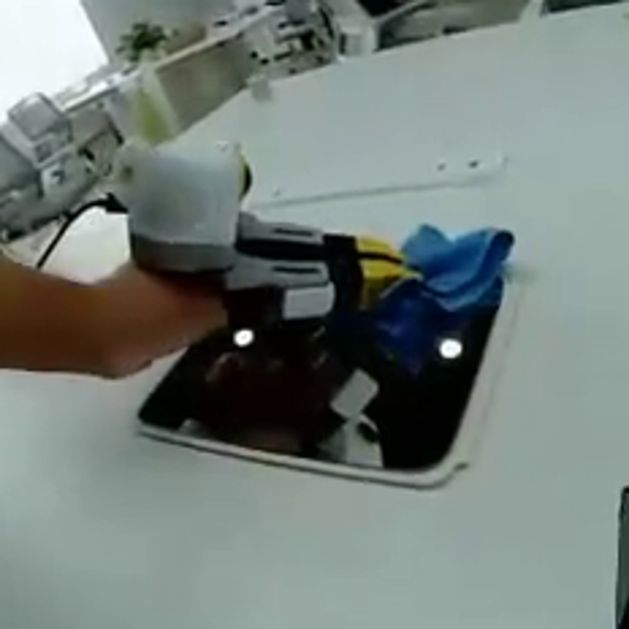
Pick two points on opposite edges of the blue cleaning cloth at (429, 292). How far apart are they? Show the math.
True size ~ 10.0 cm
Opposite edges: (382, 341), (495, 227)
Size in pixels = sqrt((495 - 382)**2 + (341 - 227)**2) = 161 px
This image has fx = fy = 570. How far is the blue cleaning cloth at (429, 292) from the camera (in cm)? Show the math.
Distance from the camera = focal length * true size / size in pixels = 570 * 10.0 / 161 = 35.4 cm
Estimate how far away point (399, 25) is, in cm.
211.7
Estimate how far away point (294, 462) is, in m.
0.29
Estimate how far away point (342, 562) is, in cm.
22.3
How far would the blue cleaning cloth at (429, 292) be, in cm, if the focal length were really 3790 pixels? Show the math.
Distance from the camera = focal length * true size / size in pixels = 3790 * 10.0 / 161 = 235.4 cm
